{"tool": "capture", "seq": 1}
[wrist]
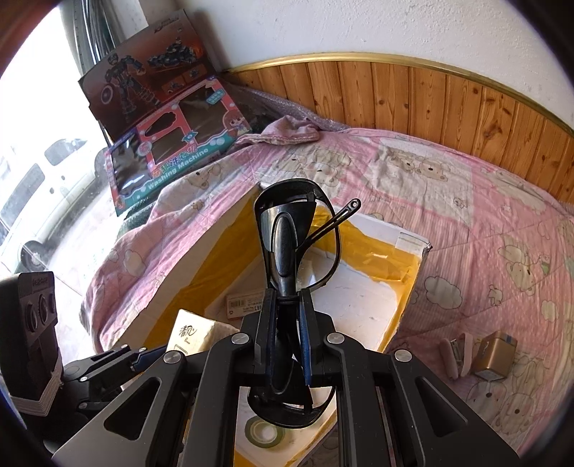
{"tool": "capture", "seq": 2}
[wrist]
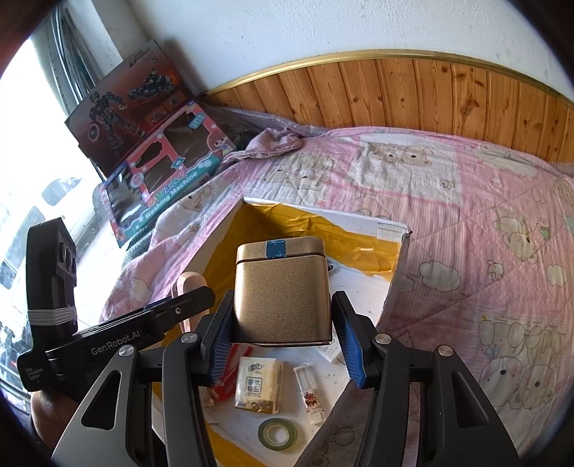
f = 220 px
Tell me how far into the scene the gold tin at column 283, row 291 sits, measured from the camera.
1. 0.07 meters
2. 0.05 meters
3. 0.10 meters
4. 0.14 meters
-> 3
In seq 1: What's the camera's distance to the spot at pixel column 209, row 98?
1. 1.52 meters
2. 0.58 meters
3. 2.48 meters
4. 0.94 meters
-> 2
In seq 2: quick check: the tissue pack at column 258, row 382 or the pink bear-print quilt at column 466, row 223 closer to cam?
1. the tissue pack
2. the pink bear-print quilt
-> 1
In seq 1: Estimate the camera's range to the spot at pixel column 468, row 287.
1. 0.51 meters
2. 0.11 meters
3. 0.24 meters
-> 3
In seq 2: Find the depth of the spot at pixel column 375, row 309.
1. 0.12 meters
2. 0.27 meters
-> 2
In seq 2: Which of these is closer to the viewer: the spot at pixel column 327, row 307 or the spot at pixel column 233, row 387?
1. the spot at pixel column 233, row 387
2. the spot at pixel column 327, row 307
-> 2
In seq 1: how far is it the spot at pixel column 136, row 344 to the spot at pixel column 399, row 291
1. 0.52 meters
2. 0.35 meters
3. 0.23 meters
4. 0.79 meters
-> 2
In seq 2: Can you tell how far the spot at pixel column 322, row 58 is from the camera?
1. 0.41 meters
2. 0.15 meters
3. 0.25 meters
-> 1
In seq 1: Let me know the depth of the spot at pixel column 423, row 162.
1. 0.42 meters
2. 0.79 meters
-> 1
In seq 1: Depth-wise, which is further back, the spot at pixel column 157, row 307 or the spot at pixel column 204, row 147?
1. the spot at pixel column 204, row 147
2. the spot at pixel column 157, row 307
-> 1
